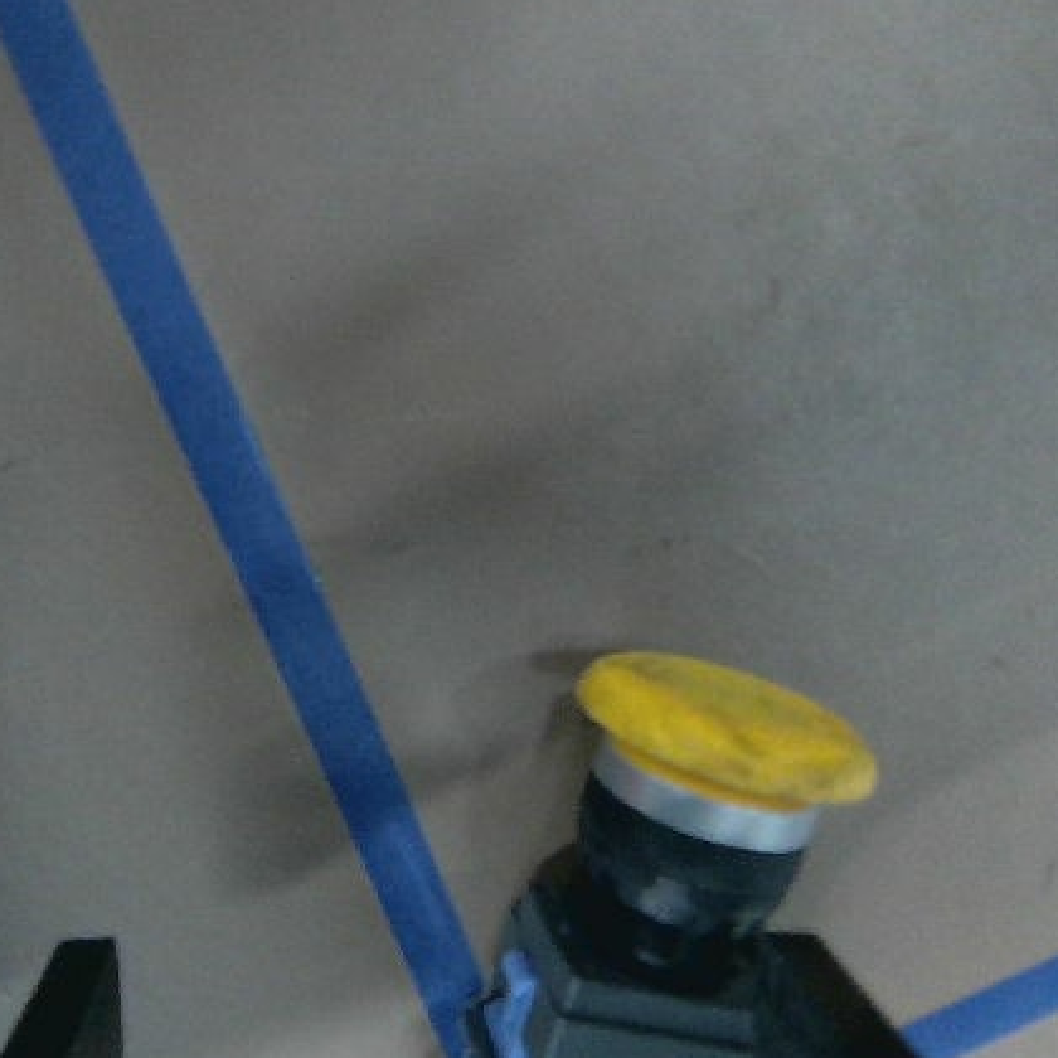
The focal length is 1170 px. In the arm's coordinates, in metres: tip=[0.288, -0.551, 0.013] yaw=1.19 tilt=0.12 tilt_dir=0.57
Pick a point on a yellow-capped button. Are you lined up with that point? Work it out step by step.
Yellow-capped button: pixel (711, 729)
Spot straight below the gripper: (428, 909)
Gap right in the picture ~ 0.029 m
Gap up in the picture ~ 0.038 m
Picture right, in the arm's axes = (cos(yaw), sin(yaw)) = (cos(1.19), sin(1.19)) = (0.372, 0.928)
Picture up, in the arm's axes = (-sin(yaw), cos(yaw)) = (-0.928, 0.372)
Move = gap right * picture right + gap up * picture up = 0.029 * (0.372, 0.928) + 0.038 * (-0.928, 0.372) = (-0.024, 0.041) m
Goal = tip + move = (0.288, -0.551) + (-0.024, 0.041) = (0.264, -0.510) m
Distance to move = sqrt((-0.024)**2 + 0.041**2) = 0.048 m
Lined up (within 0.02 m)? 0.048 >= 0.02, so no
